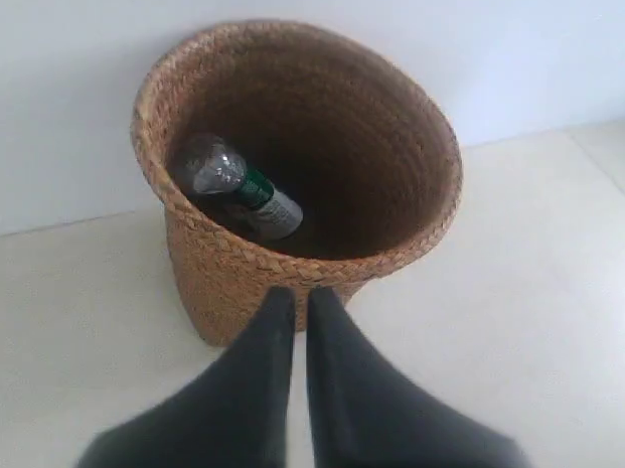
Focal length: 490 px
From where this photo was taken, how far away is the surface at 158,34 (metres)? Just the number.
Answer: 0.412
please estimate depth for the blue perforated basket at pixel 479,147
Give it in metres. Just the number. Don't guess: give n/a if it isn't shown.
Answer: n/a
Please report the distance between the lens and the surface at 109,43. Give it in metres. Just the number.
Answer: 0.401
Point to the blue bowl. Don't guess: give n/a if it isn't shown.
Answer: n/a
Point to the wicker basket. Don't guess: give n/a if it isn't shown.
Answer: 292,264
